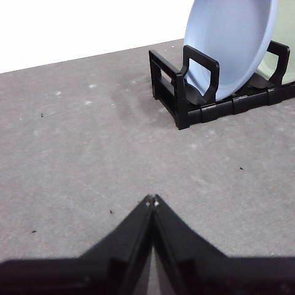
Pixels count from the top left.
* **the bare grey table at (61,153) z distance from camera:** 0.36 m
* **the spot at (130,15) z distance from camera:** 0.67 m
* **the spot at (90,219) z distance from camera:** 0.27 m
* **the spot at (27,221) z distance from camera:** 0.27 m
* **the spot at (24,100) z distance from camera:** 0.51 m
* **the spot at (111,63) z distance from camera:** 0.63 m
